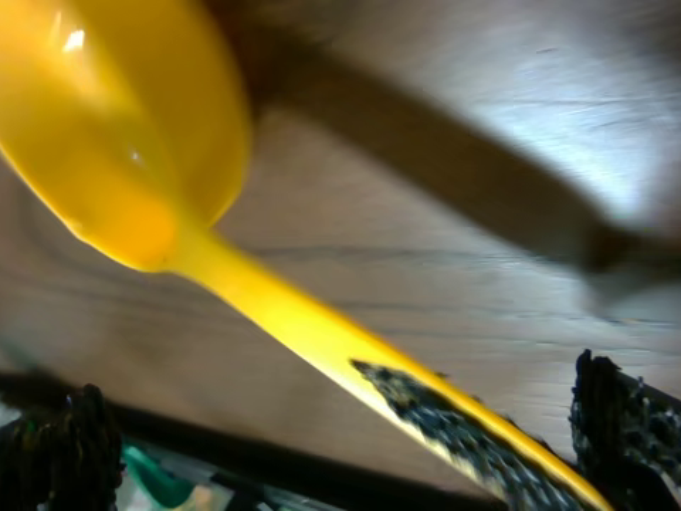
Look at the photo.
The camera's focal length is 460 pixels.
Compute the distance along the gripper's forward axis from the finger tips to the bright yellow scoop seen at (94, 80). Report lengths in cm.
2.3 centimeters

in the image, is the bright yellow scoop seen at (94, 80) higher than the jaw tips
yes

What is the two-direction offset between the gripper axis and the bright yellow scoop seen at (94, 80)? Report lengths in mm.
46 millimeters left, 65 millimeters up

